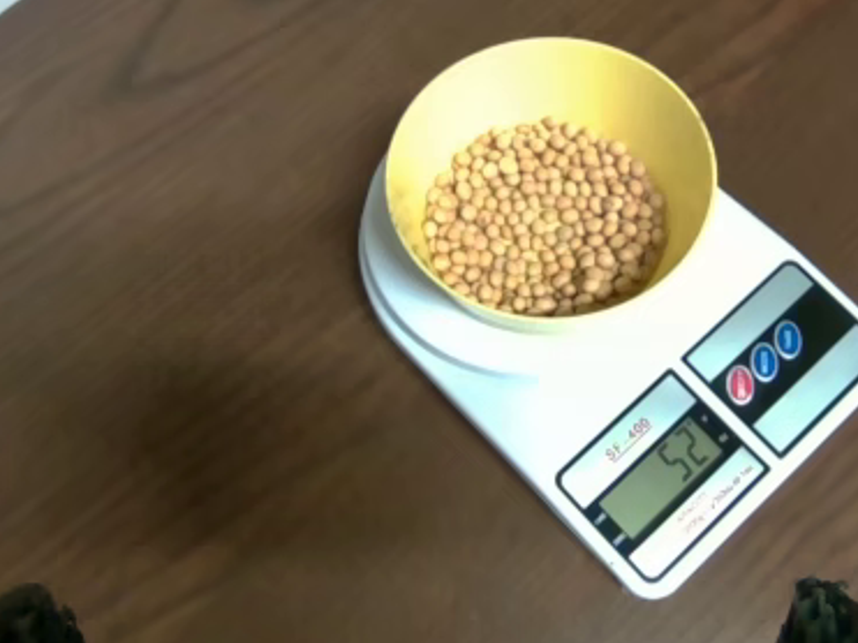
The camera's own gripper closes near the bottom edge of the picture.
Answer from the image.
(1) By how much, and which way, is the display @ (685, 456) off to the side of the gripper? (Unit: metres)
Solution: right: 0.101 metres
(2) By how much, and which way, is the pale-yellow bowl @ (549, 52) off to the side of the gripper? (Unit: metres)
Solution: right: 0.046 metres
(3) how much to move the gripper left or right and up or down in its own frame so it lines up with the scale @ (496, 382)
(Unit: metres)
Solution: right: 0.026 metres; down: 0.069 metres
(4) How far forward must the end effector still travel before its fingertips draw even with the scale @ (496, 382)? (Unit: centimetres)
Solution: 20.8 centimetres
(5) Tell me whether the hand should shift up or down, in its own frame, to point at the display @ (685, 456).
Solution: down
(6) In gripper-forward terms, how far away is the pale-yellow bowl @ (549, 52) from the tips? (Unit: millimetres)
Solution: 250 millimetres
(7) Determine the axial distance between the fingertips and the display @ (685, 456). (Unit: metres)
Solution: 0.183 metres
